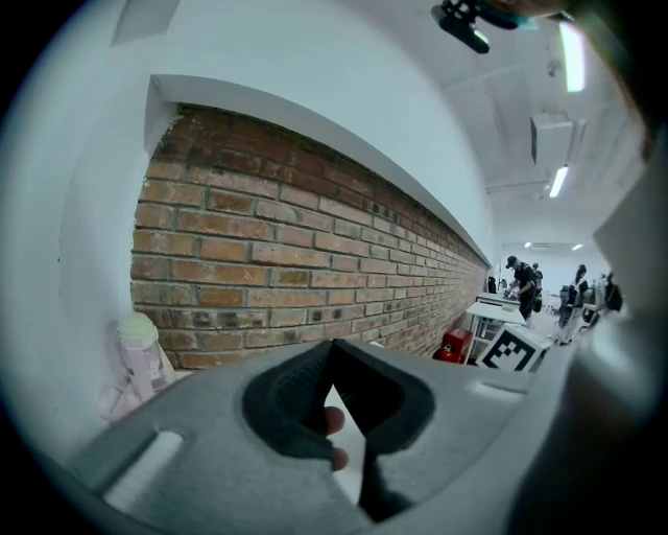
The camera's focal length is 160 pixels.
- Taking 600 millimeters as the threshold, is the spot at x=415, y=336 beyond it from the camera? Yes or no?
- Yes
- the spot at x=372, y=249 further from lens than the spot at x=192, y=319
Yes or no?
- Yes
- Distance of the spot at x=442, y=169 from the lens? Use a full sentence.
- Looking through the camera, the spot at x=442, y=169 is about 656 millimeters away.
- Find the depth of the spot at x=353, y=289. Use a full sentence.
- The image puts the spot at x=353, y=289 at a depth of 564 millimeters.
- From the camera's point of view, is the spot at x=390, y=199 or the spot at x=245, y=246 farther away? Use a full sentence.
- Comparing how far the spot at x=245, y=246 and the spot at x=390, y=199 are from the camera, the farther is the spot at x=390, y=199.
